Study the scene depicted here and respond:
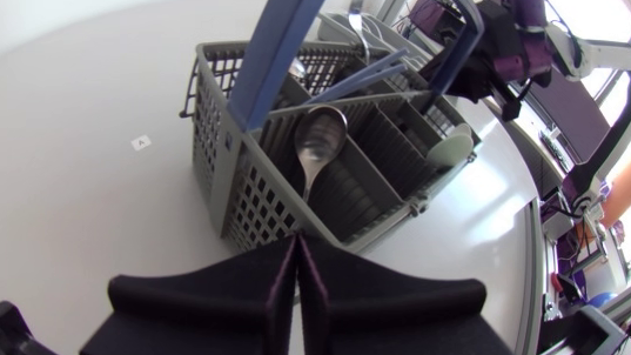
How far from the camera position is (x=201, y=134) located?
166 millimetres

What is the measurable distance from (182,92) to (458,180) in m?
0.424

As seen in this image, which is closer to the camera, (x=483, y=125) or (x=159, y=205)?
(x=159, y=205)

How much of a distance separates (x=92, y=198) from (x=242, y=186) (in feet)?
0.491

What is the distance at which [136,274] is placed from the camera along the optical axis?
15.1cm

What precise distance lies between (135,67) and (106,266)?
0.261 m

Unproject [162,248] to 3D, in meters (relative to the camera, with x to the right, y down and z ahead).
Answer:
(-0.114, 0.055, 0.172)

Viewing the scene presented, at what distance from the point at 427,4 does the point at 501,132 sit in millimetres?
905

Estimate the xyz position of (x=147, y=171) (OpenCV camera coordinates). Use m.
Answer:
(-0.148, -0.005, 0.202)

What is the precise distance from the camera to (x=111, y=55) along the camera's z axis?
0.868ft

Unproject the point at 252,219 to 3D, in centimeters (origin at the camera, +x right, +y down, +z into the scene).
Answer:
(-3.4, 2.3, 14.1)

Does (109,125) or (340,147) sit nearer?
(340,147)

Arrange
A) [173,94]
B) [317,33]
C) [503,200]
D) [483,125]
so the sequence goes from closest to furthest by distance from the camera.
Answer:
[173,94], [503,200], [317,33], [483,125]

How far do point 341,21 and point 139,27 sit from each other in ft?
1.407

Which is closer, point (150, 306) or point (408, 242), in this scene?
point (150, 306)

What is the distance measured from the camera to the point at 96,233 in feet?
0.497

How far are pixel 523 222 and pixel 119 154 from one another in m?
0.671

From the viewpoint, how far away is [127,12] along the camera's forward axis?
34.9 centimetres

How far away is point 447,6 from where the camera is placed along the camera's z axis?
1092 millimetres

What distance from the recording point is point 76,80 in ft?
0.714

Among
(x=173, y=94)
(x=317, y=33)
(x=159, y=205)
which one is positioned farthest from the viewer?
(x=317, y=33)

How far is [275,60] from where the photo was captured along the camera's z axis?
9.8 centimetres

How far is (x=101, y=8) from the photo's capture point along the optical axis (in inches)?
12.29
